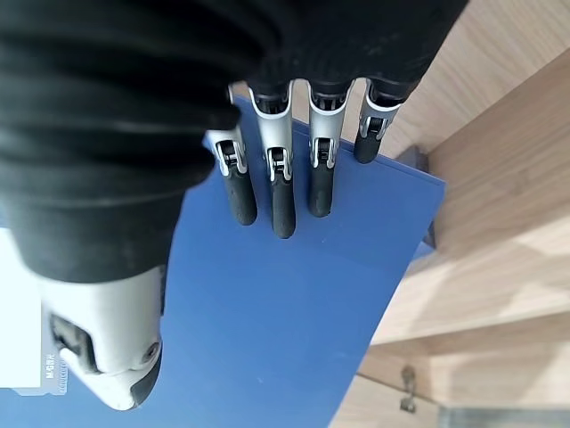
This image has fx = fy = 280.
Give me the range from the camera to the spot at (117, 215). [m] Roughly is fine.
0.06 m
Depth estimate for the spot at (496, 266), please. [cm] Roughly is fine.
33 cm
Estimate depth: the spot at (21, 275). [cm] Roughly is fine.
14 cm
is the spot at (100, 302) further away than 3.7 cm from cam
yes
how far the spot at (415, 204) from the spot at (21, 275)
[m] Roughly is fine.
0.21 m
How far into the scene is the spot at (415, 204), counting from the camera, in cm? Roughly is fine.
16 cm
